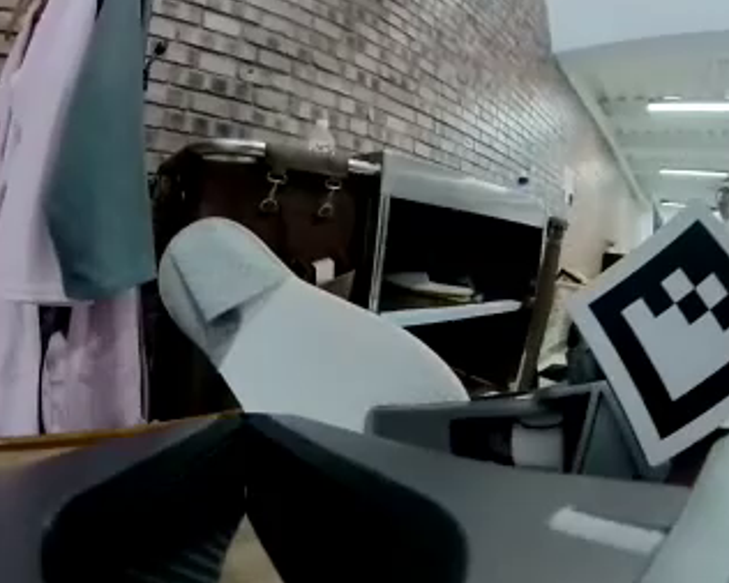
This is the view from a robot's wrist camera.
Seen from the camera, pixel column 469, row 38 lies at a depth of 1576 millimeters.
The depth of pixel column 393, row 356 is 216 millimeters.
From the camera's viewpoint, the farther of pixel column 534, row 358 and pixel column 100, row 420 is pixel column 534, row 358.
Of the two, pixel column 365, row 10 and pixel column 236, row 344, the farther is pixel column 365, row 10.
